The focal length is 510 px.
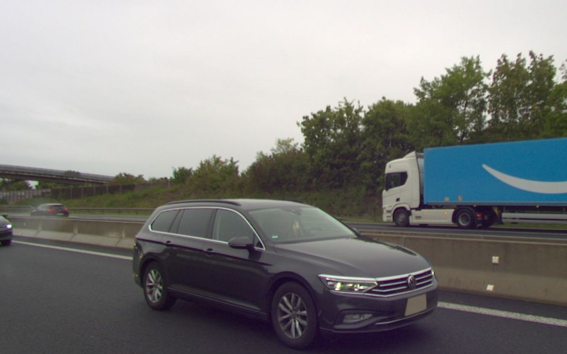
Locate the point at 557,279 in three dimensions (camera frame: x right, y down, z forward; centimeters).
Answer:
(373, 137, 655)

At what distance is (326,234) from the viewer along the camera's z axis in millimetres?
6888

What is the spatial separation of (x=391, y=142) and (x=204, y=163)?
99.1 ft

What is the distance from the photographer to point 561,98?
29.9 m

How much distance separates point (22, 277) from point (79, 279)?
4.72ft

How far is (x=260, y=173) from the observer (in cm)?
5038

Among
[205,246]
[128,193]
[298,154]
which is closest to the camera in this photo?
[205,246]

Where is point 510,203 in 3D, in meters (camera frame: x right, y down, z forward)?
(10.37, 1.18, 22.30)

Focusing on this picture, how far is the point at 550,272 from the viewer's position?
262 inches

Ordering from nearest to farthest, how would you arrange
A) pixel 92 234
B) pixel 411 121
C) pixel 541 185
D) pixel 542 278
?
1. pixel 542 278
2. pixel 92 234
3. pixel 541 185
4. pixel 411 121

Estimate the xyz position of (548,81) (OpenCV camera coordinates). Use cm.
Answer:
(1801, -635, 3305)

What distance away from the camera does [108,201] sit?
7402cm

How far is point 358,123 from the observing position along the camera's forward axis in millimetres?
42754

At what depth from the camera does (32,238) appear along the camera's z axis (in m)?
21.6

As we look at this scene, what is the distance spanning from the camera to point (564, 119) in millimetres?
29905

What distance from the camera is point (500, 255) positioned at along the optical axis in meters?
7.20

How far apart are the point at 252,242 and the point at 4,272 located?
275 inches

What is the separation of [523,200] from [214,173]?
44.2 metres

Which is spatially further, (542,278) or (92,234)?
(92,234)

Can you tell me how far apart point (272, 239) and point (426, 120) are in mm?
28511

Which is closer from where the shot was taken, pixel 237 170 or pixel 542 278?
pixel 542 278

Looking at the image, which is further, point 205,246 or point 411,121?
point 411,121

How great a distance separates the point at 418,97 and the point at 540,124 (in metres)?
8.88
